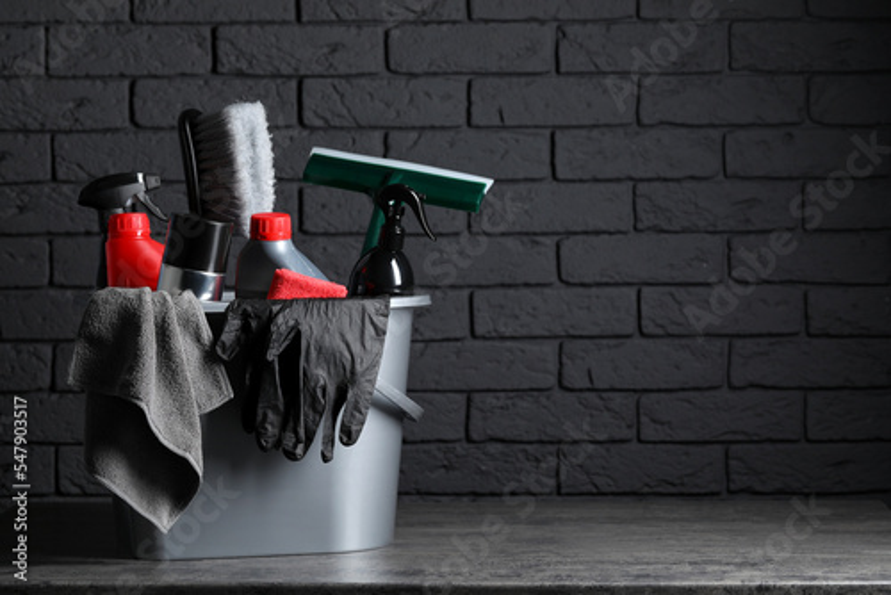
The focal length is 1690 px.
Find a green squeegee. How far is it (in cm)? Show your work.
Position in the image: (394, 173)
Edges: (303, 170), (483, 195)
Span in pixels = √((483 − 303)² + (195 − 170)²) = 182 px
True span ≈ 19.1 cm
Depth = focal length × true span ÷ span in pixels = 1690 × 19.1 ÷ 182 = 177.4 cm
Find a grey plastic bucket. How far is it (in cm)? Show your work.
Position in the image: (294, 489)
Edges: (134, 556), (419, 407)
Span in pixels = √((419 − 134)² + (556 − 407)²) = 322 px
True span ≈ 31.5 cm
Depth = focal length × true span ÷ span in pixels = 1690 × 31.5 ÷ 322 = 165.3 cm
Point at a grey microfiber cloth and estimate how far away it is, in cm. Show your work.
Position in the image: (147, 396)
Edges: (139, 289), (161, 529)
Span in pixels = √((161 − 139)² + (529 − 289)²) = 241 px
True span ≈ 22.8 cm
Depth = focal length × true span ÷ span in pixels = 1690 × 22.8 ÷ 241 = 159.9 cm
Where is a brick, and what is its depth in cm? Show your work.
Position in the image: (637, 154)
Edges: (555, 154), (720, 152)
Span in pixels = √((720 − 555)² + (154 − 152)²) = 165 px
True span ≈ 20.2 cm
Depth = focal length × true span ÷ span in pixels = 1690 × 20.2 ÷ 165 = 206.9 cm
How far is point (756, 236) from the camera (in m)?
2.055
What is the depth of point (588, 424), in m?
2.069
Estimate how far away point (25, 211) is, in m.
2.044
